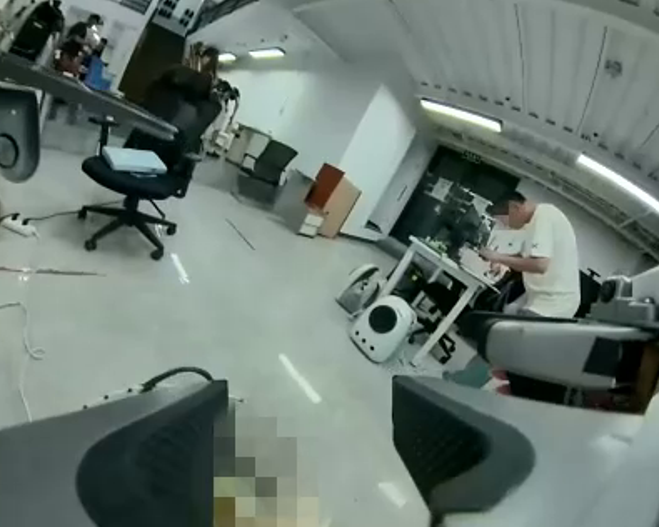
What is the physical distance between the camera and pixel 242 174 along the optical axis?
3.481 m

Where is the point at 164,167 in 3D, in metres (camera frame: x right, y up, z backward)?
(-0.956, 0.561, -1.237)

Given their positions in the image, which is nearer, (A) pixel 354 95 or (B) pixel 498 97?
(B) pixel 498 97

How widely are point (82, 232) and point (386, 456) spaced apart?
78.36 inches

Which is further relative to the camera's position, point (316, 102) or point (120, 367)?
point (316, 102)

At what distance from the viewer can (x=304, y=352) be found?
4.300ft

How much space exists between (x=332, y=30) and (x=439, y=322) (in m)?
4.056

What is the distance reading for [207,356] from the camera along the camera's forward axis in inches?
37.76

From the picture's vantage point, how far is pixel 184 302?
1.151m

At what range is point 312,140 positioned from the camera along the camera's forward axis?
370.8 centimetres

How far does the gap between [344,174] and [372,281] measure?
2.006 m

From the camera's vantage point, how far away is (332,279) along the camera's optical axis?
2475 mm

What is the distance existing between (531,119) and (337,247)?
124.69 inches

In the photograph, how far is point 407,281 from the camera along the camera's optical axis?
2875 millimetres

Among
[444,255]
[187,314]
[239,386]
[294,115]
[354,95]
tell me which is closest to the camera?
[239,386]

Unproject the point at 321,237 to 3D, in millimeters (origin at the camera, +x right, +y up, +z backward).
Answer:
(-124, 386, -3711)

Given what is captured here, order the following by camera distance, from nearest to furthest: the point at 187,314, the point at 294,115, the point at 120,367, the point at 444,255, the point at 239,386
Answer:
the point at 120,367, the point at 239,386, the point at 187,314, the point at 444,255, the point at 294,115

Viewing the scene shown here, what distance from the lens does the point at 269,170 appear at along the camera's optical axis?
3.315 meters

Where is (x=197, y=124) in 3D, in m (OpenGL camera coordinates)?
(-0.823, 0.885, -1.342)

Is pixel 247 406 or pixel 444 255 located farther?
pixel 444 255

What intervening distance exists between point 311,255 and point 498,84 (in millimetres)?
3072

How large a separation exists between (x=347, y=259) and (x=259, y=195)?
178.6cm

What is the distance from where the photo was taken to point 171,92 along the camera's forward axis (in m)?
1.223
